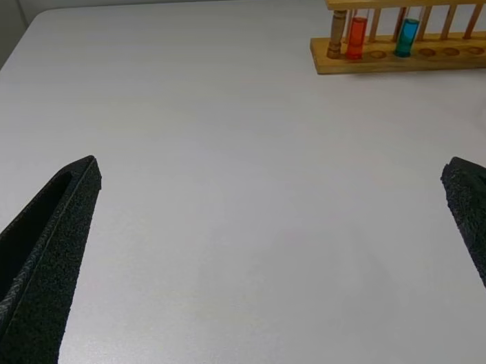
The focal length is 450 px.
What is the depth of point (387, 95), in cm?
47.6
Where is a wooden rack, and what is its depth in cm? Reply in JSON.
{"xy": [447, 49], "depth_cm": 51.6}
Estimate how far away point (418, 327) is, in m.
0.301
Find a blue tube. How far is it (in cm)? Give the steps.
Position in the image: (409, 25)
Opposite edges: (401, 56), (412, 19)
Size in the image = √((412 − 401)² + (56 − 19)²) = 39 px
Physical size ≈ 4.2 cm
Depth = focal length × physical size / size in the image = 450 × 4.2 / 39 = 48.5 cm
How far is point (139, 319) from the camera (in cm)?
31.3
